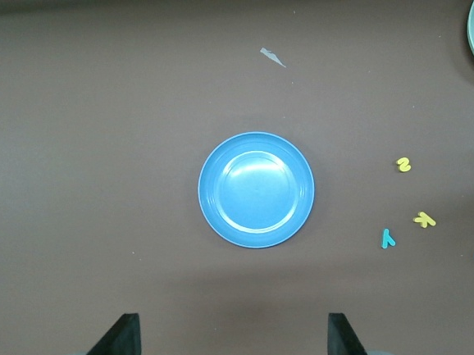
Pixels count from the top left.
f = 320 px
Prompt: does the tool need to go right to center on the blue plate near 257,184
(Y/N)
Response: Y

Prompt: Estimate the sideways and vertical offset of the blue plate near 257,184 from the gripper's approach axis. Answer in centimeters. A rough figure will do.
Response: 1 cm to the right / 6 cm up

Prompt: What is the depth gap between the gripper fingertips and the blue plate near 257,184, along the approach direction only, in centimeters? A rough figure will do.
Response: roughly 40 cm

